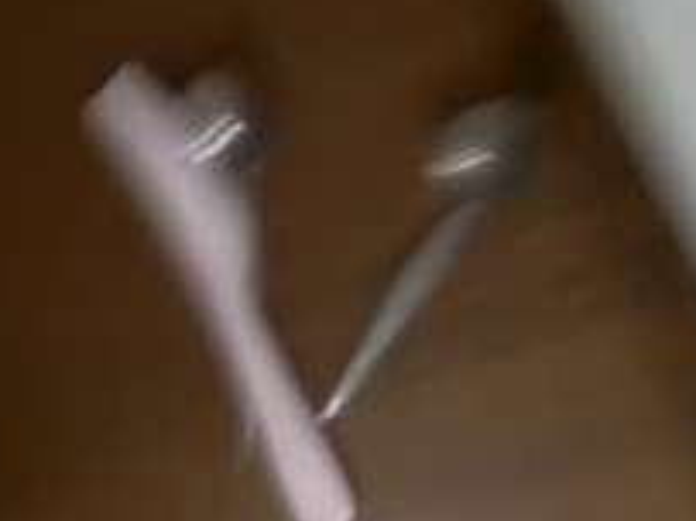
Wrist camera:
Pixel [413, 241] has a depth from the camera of 36 cm.
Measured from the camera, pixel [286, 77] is 36 cm away.
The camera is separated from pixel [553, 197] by 34 cm.
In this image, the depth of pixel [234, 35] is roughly 36 cm.
